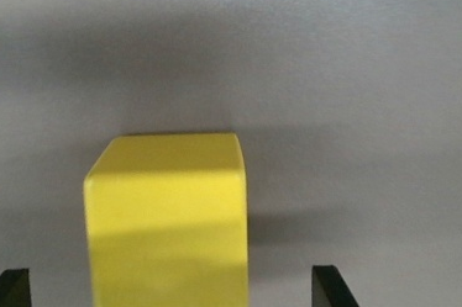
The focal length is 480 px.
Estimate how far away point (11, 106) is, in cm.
18.4
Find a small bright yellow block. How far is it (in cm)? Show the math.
Location: (166, 195)
Edge pixels: (88, 230), (246, 225)
Apparent size = √((246 − 88)² + (230 − 225)²) = 158 px
Real size ≈ 4.9 cm
Distance = focal length × real size / apparent size = 480 × 4.9 / 158 = 14.9 cm
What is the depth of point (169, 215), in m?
0.147
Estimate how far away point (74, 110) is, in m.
0.184
